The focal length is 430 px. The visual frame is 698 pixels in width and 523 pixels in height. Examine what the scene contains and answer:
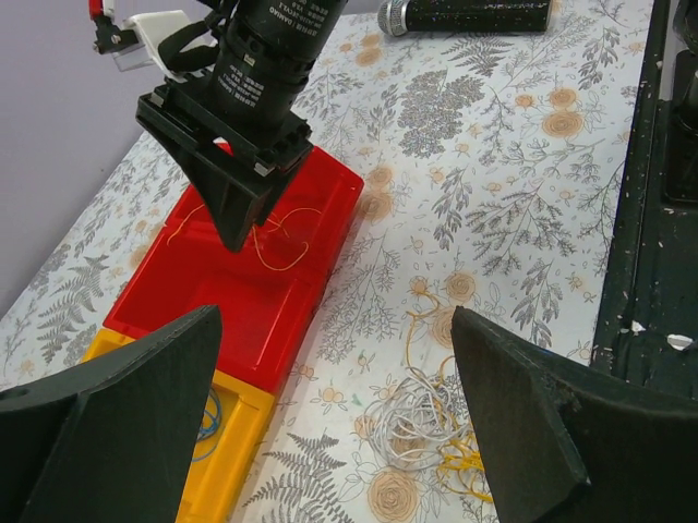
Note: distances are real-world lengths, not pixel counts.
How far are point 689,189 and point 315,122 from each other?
426 millimetres

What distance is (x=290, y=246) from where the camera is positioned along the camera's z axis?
1.361 feet

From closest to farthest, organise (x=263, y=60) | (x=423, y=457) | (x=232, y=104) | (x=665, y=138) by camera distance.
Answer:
(x=263, y=60)
(x=232, y=104)
(x=423, y=457)
(x=665, y=138)

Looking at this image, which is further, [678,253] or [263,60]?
[678,253]

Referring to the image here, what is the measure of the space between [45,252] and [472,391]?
699 millimetres

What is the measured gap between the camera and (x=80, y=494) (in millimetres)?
70

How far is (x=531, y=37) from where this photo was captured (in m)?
0.540

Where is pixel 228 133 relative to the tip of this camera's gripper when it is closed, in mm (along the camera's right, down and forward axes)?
(-71, -103, 126)

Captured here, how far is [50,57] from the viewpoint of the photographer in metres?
0.590

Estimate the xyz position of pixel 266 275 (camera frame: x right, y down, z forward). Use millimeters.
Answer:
(-75, 10, 437)

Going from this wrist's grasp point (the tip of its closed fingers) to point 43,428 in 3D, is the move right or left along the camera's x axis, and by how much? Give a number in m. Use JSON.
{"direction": "left", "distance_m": 0.041}

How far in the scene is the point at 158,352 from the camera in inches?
3.90

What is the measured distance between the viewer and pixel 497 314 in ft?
1.233

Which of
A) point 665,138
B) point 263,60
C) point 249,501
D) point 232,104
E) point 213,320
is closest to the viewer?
point 213,320

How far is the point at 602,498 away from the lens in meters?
0.067

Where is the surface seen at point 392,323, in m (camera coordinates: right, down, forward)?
(0.049, 0.054, 0.404)

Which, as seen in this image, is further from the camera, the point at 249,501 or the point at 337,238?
the point at 337,238

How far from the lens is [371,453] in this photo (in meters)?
0.350

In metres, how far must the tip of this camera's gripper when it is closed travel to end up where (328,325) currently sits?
0.277

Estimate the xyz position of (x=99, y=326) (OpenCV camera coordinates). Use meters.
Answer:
(-0.297, 0.075, 0.524)

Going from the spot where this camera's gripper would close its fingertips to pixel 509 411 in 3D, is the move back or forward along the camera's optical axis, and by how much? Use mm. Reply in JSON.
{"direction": "back", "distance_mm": 50}

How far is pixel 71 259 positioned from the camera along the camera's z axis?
611mm

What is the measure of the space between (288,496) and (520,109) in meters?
0.466

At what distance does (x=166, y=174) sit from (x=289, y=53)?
453mm

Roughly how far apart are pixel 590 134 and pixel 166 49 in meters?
0.407

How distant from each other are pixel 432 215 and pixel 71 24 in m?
0.591

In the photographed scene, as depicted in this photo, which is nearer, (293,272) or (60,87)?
(293,272)
